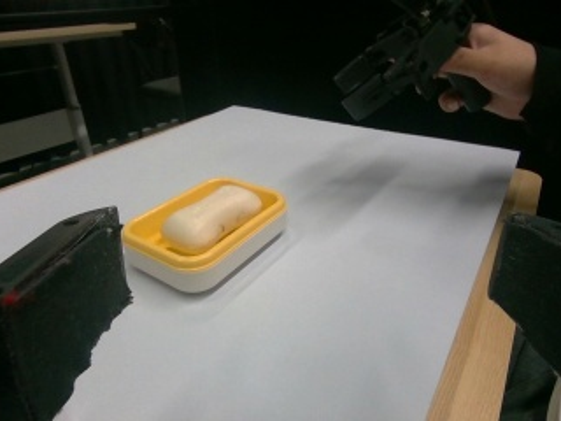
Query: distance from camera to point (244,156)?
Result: ~21.0 in.
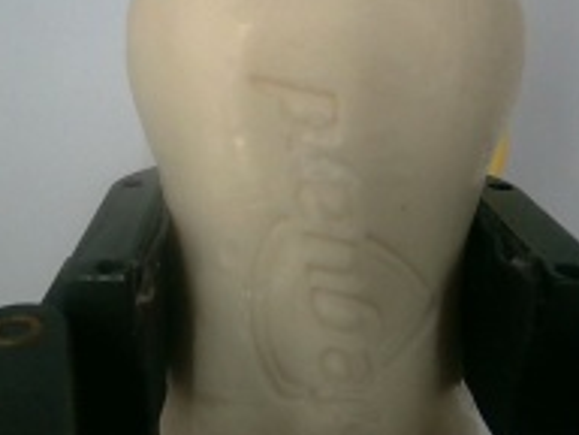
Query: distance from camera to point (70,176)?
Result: ~8.3 in.
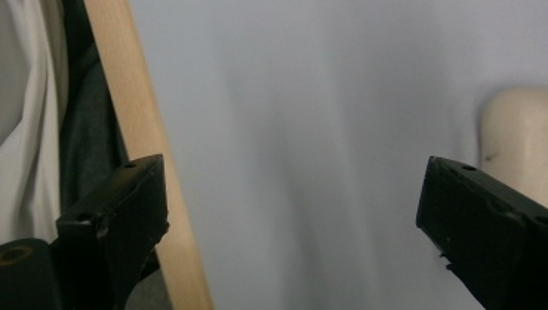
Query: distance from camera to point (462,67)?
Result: ~7.0 in.
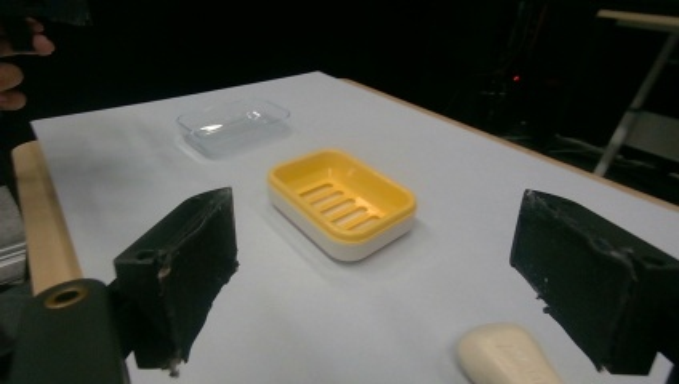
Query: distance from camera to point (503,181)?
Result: ~16.2 in.
